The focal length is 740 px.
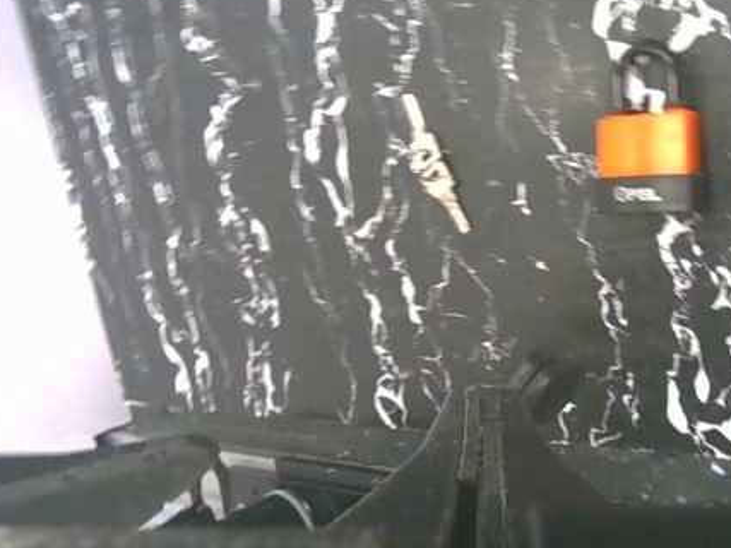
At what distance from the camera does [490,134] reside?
1.239 feet

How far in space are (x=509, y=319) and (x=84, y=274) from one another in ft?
1.621

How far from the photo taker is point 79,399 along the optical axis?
2.596 ft

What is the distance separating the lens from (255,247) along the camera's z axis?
0.545 metres

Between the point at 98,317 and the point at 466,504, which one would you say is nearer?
the point at 466,504

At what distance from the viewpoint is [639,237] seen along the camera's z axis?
1.074 ft

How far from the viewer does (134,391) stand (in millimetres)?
736

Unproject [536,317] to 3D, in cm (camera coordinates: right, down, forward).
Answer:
(8.9, 2.3, 37.9)

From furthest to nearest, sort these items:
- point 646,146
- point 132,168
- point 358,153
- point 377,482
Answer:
point 132,168 > point 377,482 > point 358,153 > point 646,146

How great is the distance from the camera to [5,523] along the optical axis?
0.235 metres

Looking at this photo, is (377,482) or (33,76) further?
(33,76)

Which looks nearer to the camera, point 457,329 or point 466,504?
point 466,504

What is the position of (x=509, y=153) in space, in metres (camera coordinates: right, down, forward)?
(0.073, -0.061, 0.371)

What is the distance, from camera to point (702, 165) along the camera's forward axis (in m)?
0.299

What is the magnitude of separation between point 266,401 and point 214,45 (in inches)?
10.07

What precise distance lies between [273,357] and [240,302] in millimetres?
49

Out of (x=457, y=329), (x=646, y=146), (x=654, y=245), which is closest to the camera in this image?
(x=646, y=146)

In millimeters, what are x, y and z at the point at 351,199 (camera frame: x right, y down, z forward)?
(-6, -45, 462)

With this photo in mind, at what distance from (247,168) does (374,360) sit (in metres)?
0.162

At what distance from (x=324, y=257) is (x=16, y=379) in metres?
0.412

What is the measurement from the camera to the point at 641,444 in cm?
34.7

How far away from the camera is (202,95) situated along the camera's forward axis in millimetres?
552

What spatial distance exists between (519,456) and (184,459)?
0.511ft
